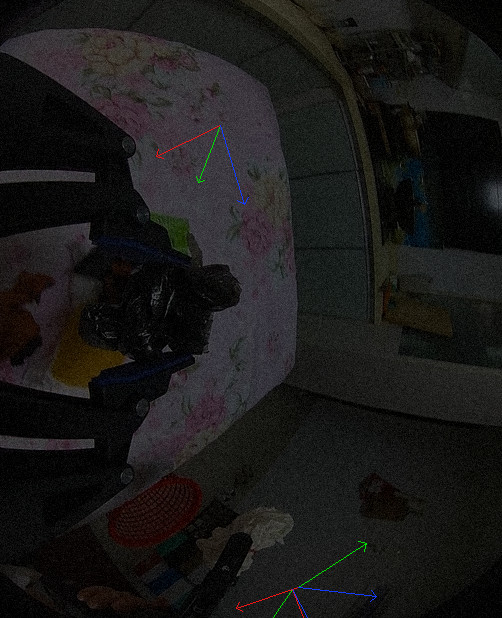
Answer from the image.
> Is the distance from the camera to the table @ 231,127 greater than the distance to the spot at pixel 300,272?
No.
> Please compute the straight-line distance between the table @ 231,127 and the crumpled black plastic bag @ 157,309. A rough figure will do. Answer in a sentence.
The actual distance between the table @ 231,127 and the crumpled black plastic bag @ 157,309 is close to 344 mm.
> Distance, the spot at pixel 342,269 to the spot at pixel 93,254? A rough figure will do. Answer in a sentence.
The distance separating the spot at pixel 342,269 and the spot at pixel 93,254 is roughly 1122 mm.
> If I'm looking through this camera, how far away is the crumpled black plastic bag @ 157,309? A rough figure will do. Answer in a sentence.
From the viewpoint of this photo, the crumpled black plastic bag @ 157,309 is 96 mm away.
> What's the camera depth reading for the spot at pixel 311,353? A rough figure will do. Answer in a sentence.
The distance from the camera to the spot at pixel 311,353 is 1101 mm.
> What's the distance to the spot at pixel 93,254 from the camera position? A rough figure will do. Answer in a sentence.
The spot at pixel 93,254 has a depth from the camera of 158 mm.
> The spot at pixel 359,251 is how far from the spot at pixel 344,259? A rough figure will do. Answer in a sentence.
The straight-line distance between the spot at pixel 344,259 and the spot at pixel 359,251 is 93 mm.
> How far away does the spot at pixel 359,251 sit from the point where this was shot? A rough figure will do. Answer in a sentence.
The camera's distance to the spot at pixel 359,251 comes out to 997 mm.
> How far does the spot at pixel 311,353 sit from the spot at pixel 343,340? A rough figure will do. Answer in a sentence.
The distance from the spot at pixel 343,340 to the spot at pixel 311,353 is 166 mm.
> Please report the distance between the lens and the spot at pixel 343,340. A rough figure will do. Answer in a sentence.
The camera depth at the spot at pixel 343,340 is 1048 mm.
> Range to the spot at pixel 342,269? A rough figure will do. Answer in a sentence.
The spot at pixel 342,269 is at a depth of 1095 mm.
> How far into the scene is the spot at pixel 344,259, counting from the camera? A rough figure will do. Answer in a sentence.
Measured from the camera, the spot at pixel 344,259 is 1068 mm away.
